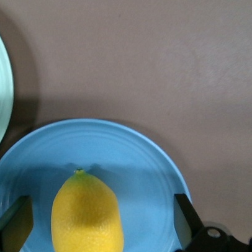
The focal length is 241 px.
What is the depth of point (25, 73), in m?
0.23
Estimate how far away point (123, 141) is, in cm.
22.2
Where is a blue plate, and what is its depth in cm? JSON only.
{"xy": [124, 146], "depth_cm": 22.4}
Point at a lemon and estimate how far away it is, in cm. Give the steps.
Location: (87, 216)
Edge pixels: (51, 213), (119, 213)
Apparent size = 119 − 51 = 68 px
True size ≈ 5.5 cm
Distance from the camera = focal length × true size / apparent size = 241 × 5.5 / 68 = 19.5 cm
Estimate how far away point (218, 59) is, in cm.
22.8
